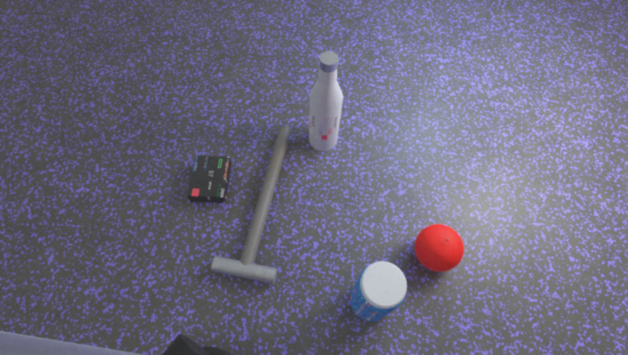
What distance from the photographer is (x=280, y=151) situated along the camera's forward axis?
761 mm

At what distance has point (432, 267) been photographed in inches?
25.13

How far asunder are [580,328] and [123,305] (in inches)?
30.39

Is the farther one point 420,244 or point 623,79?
point 623,79

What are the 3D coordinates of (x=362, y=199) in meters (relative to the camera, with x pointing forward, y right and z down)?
(0.742, 0.095, 0.043)

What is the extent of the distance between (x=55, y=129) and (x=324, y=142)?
57.4 cm

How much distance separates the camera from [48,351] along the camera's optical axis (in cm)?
19.4

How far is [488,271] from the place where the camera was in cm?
68.0

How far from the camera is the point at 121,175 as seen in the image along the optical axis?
75.6 cm

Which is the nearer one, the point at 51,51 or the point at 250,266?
the point at 250,266

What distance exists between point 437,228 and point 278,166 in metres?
0.32

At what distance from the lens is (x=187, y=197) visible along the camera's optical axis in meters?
0.71

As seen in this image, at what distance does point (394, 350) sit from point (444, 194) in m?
0.31

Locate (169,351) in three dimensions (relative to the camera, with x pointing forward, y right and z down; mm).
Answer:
(443, -169, 204)

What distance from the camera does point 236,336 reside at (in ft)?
2.04

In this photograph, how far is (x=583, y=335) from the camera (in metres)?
0.63

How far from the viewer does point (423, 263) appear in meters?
0.65

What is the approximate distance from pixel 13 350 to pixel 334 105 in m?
0.57

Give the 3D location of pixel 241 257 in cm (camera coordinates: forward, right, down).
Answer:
(66.3, -12.8, 14.1)

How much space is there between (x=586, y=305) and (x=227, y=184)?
0.68 metres
